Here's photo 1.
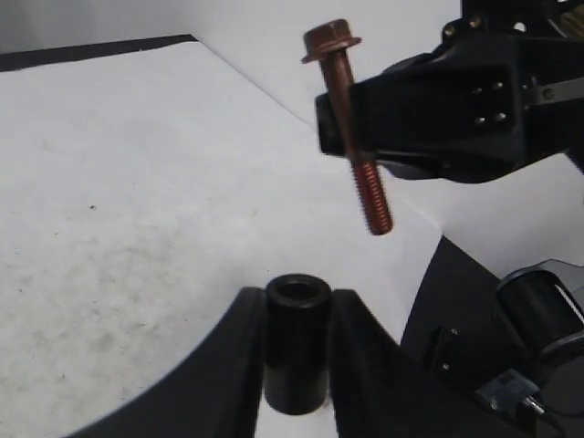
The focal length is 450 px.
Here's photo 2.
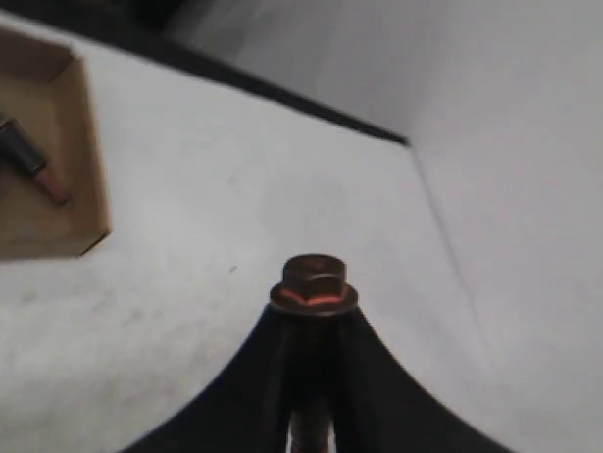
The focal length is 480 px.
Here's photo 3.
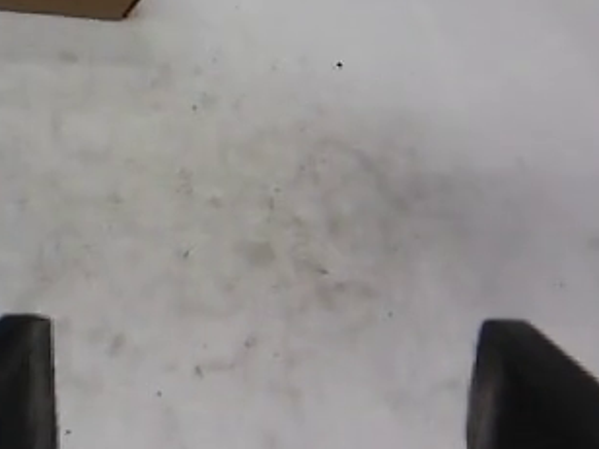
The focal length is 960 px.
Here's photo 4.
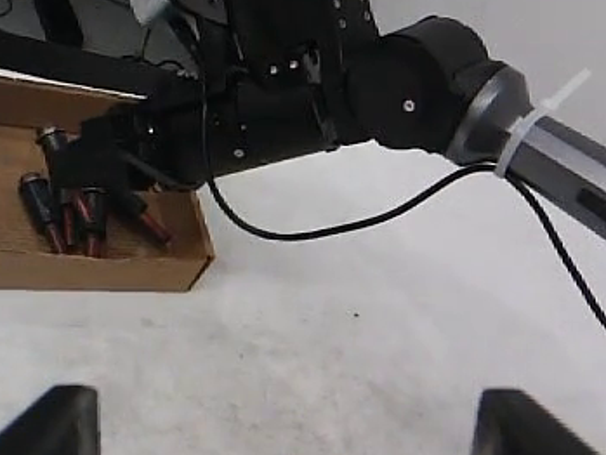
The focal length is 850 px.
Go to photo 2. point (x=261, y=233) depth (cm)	51.2
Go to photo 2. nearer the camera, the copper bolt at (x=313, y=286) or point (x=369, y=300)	copper bolt at (x=313, y=286)
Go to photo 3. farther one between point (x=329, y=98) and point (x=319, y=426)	point (x=329, y=98)
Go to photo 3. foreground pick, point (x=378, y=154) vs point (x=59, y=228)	point (x=59, y=228)
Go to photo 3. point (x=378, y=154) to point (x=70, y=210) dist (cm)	19.7
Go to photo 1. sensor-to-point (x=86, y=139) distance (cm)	54.3
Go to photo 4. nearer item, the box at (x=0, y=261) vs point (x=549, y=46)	box at (x=0, y=261)
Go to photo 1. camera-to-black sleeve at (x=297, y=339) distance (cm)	11.0
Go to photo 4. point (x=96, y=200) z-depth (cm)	58.3
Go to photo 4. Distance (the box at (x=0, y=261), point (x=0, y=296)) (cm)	3.3
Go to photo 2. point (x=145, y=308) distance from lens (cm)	38.4
